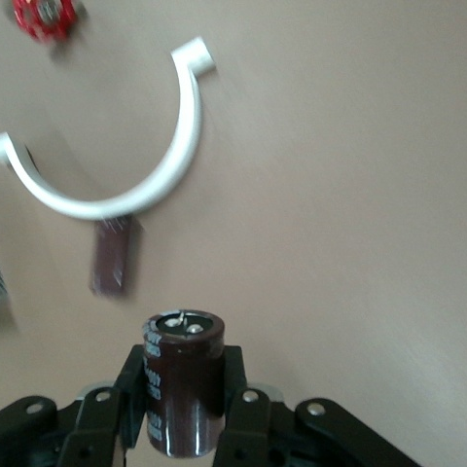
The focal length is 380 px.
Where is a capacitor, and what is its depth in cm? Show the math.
Position in the image: (182, 379)
Endpoints: (146, 383), (224, 383)
Apparent span = 224 - 146 = 78 px
Actual span ≈ 2.8 cm
Distance = focal length * actual span / apparent span = 380 * 2.8 / 78 = 13.6 cm
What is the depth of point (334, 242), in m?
0.284
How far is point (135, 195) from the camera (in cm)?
28.4
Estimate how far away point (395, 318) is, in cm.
28.0
